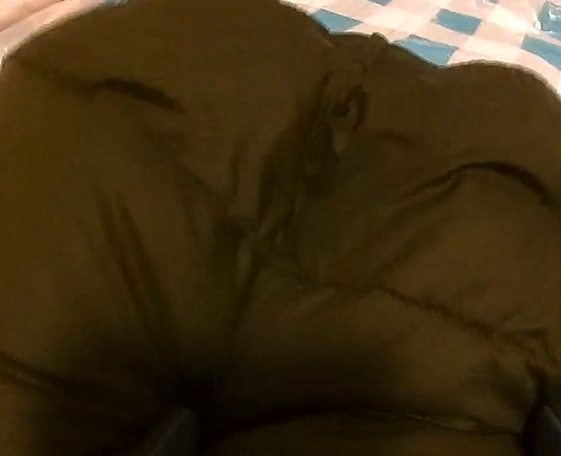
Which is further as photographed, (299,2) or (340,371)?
(299,2)

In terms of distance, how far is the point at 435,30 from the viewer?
38.8cm

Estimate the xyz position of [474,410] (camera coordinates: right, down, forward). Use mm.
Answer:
(51, 48, 91)

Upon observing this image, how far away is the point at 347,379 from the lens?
4.05 inches

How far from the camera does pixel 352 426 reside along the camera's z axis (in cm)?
10.3

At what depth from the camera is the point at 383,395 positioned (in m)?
0.100

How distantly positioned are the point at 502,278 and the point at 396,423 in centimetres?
5.2

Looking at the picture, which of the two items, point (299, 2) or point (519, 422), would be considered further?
point (299, 2)

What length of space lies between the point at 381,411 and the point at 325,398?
16 mm

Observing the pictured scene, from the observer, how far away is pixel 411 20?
1.317 feet

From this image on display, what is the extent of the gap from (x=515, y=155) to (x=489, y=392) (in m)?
0.077

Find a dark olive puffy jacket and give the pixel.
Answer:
(246,226)

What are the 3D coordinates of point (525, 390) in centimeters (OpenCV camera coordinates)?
(6.6, 4.3, 9.0)

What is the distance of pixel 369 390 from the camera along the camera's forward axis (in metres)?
0.101

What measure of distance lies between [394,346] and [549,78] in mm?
384

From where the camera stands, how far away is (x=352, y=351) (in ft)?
0.339

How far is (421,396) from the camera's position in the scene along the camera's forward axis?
0.314 ft
